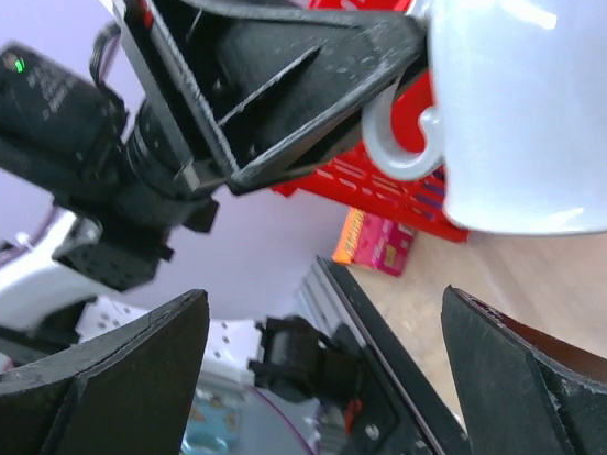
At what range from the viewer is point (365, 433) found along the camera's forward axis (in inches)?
19.04

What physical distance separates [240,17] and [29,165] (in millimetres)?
145

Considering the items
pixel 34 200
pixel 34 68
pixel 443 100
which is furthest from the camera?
pixel 34 200

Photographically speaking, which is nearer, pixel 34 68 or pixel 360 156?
pixel 34 68

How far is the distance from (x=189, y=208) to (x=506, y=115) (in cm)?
19.4

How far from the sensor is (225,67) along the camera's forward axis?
176 mm

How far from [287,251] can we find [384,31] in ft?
2.189

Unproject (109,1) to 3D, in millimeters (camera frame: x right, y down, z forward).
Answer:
(-82, -96, 190)

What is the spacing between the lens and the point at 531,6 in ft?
0.289

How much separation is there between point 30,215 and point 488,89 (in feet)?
2.472

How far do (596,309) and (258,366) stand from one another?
0.323 metres

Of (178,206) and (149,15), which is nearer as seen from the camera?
(149,15)

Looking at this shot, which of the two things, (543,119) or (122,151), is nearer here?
(543,119)

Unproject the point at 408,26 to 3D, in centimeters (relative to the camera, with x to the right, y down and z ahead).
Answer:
(3.0, -5.8, 12.6)

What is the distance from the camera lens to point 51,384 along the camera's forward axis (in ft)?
0.229

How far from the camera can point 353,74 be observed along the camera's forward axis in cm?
13.9

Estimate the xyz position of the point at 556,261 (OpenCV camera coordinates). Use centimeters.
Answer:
(22.8, 3.0, 37.4)

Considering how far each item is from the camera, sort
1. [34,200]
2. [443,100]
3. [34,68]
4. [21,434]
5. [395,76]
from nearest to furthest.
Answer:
[21,434]
[443,100]
[395,76]
[34,68]
[34,200]

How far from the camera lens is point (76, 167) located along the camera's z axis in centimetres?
23.0

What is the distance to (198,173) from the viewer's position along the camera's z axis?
171 millimetres

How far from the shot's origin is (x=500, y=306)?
1.336 feet

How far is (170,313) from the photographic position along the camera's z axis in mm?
119

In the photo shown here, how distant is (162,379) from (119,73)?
23.21 inches
